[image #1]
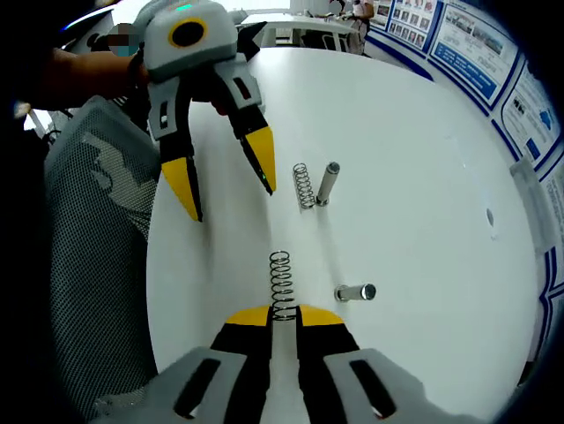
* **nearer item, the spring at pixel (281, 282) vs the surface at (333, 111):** spring at pixel (281, 282)
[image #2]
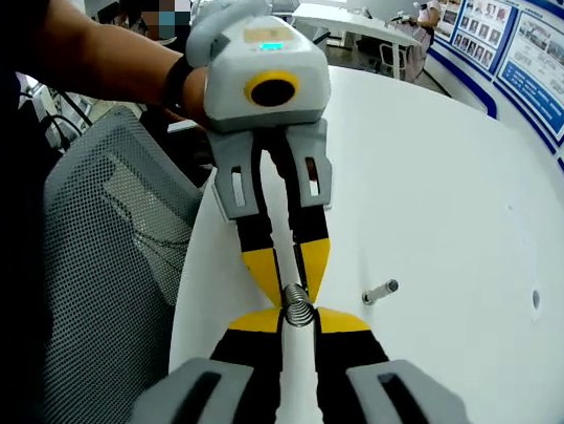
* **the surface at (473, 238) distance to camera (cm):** 25
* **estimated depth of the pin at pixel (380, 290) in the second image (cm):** 18
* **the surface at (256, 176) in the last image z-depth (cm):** 15
